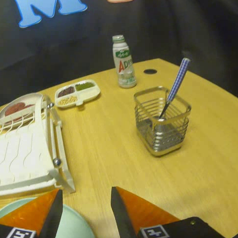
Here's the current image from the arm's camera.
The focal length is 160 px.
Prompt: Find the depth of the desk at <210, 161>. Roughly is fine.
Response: Estimated at 0.25 m.

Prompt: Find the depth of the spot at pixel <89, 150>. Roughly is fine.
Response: Estimated at 0.32 m.

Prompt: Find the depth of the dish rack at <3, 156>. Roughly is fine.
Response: Estimated at 0.32 m.

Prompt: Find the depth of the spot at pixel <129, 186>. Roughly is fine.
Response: Estimated at 0.24 m.

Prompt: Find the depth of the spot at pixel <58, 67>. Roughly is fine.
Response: Estimated at 0.73 m.

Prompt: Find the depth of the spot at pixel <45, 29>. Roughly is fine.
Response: Estimated at 0.60 m.

